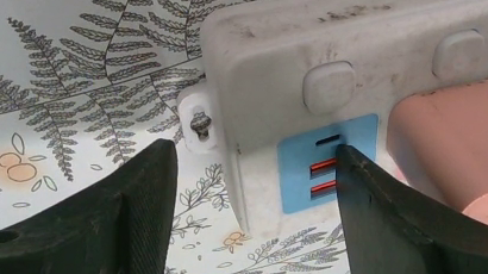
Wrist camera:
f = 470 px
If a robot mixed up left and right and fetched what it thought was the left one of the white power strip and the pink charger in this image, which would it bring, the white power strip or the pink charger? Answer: the pink charger
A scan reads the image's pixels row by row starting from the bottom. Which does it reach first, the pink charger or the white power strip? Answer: the pink charger
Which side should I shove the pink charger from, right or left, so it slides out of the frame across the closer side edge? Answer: left
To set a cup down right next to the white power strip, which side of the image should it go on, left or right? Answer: right
